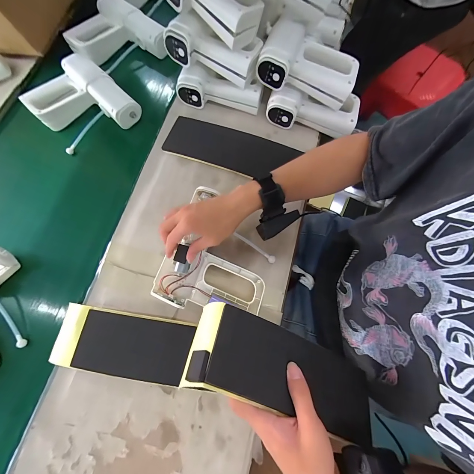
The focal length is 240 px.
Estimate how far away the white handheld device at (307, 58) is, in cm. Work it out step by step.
Endpoints: (263, 45), (352, 89)
Physical size: about 19.0 cm
Apparent size = sqrt((352 - 263)^2 + (89 - 45)^2) = 99 px
Distance = focal length * physical size / apparent size = 240 * 19.0 / 99 = 46.1 cm
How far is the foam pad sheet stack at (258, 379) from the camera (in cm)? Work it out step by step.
Endpoints: (192, 340), (368, 400)
Physical size: about 22.8 cm
Apparent size = sqrt((368 - 192)^2 + (400 - 340)^2) = 186 px
Distance = focal length * physical size / apparent size = 240 * 22.8 / 186 = 29.4 cm
